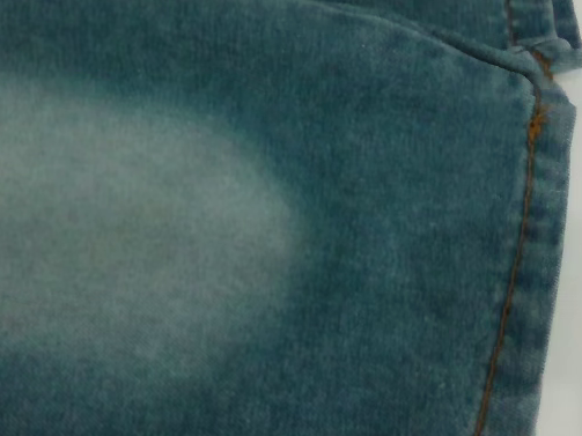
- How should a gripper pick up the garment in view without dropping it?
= Pinch a thick fold firmly
- How far away from the viewer does the spot at x=493, y=86 sit (inches)?
= 9.3
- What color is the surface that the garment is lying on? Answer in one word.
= White
- What's the camera depth reading for the spot at x=126, y=216 (inches)?
= 8.9
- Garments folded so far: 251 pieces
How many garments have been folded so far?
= 251 pieces
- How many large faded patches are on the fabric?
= Just one
- Depth to the stitched hem at x=518, y=270, please. Answer in inches.
= 8.7
- Judging from the image, how far is the spot at x=206, y=386 from the stitched hem at x=518, y=270 (inches)?
= 4.0
